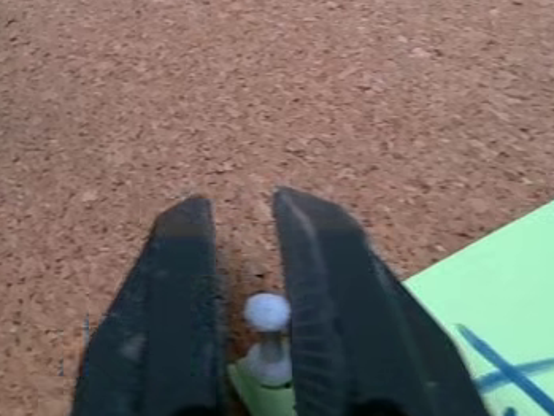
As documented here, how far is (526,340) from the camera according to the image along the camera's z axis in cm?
10.4

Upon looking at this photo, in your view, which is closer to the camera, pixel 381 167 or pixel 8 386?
pixel 8 386

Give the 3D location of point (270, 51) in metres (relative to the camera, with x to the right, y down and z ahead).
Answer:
(-0.002, -0.039, 0.156)

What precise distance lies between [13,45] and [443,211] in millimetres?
118

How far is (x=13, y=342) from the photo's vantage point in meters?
0.102

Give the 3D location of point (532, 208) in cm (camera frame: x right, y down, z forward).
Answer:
(4.6, 0.0, 12.2)

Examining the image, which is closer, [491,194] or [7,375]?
[7,375]

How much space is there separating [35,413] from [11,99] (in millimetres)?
81

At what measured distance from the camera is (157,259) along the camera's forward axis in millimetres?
77

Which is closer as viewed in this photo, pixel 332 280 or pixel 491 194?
pixel 332 280

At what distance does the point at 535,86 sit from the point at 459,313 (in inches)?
2.56

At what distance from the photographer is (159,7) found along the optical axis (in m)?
0.171

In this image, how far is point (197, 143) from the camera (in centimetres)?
13.4

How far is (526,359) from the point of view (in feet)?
0.336

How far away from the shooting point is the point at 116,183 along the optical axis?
4.97 inches

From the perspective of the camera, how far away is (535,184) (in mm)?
126

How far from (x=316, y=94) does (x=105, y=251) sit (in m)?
0.061
